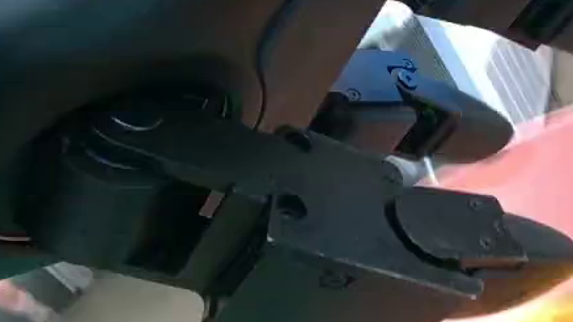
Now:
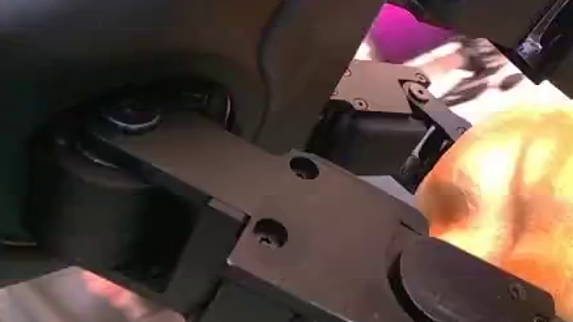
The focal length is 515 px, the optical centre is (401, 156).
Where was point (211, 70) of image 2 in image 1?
on the gripper
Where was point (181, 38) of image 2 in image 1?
on the gripper
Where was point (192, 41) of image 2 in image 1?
on the gripper
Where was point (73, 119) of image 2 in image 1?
on the gripper
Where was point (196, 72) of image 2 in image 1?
on the gripper
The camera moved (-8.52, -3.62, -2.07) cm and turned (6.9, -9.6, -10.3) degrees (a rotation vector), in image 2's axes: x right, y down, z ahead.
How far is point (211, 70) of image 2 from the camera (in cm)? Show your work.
Same point in image 1: it moves with the camera, so can't triangulate
Depth ≈ 6.6 cm
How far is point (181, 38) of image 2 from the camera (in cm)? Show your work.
Same point in image 1: it moves with the camera, so can't triangulate
Depth ≈ 6.0 cm
